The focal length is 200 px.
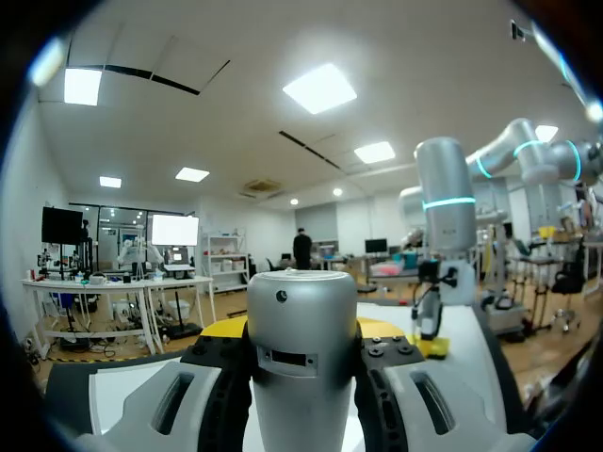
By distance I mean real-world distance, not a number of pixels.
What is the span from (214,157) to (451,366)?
12.002 feet

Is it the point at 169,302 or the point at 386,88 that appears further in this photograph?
the point at 169,302

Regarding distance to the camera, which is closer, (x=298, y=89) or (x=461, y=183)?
(x=461, y=183)

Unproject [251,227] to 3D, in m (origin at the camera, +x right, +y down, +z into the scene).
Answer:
(-1.623, -0.164, 5.746)

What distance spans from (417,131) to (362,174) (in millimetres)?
1767

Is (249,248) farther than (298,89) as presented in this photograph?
Yes

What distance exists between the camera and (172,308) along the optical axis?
232.9 centimetres

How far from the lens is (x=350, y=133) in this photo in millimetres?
2624

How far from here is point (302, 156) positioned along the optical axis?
3335 mm

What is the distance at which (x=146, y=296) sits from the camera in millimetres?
1665

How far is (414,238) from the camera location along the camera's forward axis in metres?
1.628

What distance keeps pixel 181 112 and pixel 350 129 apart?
2.278 m

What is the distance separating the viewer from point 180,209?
506.8 centimetres

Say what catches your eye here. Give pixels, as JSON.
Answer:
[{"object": "probe", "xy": [301, 349]}]

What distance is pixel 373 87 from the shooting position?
5.422ft

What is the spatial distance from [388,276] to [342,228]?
425.3 cm

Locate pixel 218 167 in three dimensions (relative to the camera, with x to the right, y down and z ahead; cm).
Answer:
(-166.4, -124.7, 337.7)

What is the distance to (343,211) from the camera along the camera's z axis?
581.1cm
